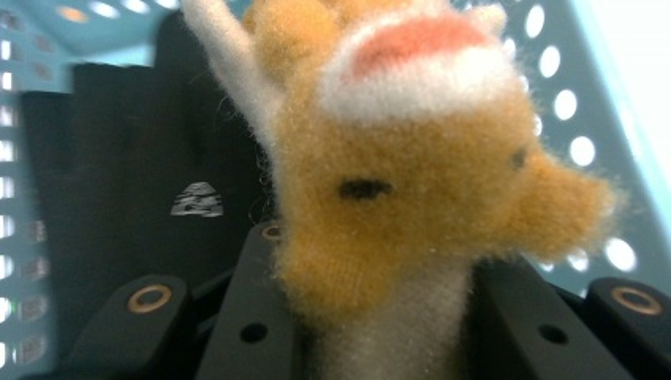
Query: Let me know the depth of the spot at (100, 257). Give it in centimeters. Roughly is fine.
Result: 13 cm
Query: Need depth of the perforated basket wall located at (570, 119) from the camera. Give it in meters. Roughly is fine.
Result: 0.10 m
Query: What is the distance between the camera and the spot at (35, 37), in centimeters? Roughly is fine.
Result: 16 cm
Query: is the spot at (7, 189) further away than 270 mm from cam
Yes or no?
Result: no
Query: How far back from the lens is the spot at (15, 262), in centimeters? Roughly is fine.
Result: 13 cm
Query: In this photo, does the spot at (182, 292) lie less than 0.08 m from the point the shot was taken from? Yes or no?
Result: yes
